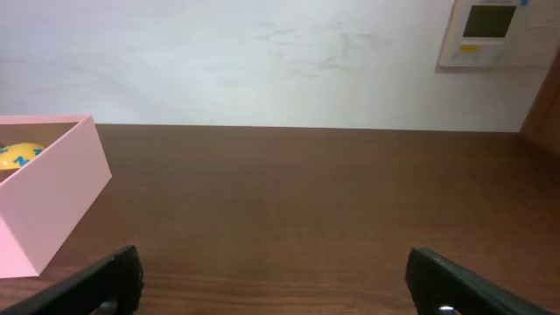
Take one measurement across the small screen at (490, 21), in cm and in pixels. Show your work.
Real size ≈ 7.8 cm
Endpoints: (467, 21), (510, 21)
Size in the image = 510 - 467 = 43 px
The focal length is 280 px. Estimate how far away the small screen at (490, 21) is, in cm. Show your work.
Depth = focal length · real size / size in the image = 280 · 7.8 / 43 = 50.8 cm
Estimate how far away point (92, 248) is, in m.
0.316
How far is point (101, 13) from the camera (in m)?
0.526
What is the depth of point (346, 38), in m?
0.545
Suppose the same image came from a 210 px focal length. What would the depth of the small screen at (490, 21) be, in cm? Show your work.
Depth = focal length · real size / size in the image = 210 · 7.8 / 43 = 38.1 cm
